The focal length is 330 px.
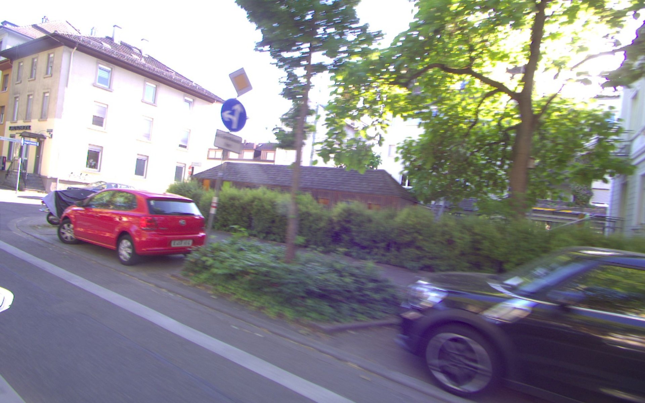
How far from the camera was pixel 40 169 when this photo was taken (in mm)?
23440

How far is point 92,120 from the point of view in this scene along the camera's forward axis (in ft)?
78.1

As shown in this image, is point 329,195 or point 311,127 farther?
point 329,195

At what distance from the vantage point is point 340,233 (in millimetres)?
10103

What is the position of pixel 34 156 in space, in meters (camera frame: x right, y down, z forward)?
(-20.41, -3.64, 23.37)

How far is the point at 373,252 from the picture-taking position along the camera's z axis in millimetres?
9265

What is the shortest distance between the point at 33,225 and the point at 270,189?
7472 mm

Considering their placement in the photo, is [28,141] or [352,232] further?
[28,141]

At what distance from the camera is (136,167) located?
26582 millimetres

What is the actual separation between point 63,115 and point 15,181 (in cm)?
512

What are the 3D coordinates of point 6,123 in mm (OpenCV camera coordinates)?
(-25388, -6731, 26517)

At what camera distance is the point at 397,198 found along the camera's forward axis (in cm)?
1046

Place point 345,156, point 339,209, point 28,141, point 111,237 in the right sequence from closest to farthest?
point 111,237
point 345,156
point 339,209
point 28,141

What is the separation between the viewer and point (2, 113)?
29.9 meters

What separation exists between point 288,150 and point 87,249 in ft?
17.6

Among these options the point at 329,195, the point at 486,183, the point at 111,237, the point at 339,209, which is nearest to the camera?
the point at 111,237

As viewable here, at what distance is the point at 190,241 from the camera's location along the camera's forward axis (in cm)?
693

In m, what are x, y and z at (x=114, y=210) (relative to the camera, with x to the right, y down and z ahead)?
(-4.36, 0.00, 6.90)

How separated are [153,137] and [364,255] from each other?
963 inches

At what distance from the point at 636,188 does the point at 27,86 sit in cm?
3699

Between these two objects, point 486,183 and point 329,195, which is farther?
point 486,183

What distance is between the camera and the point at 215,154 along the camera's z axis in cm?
5875

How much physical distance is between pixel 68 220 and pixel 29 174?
2181 cm
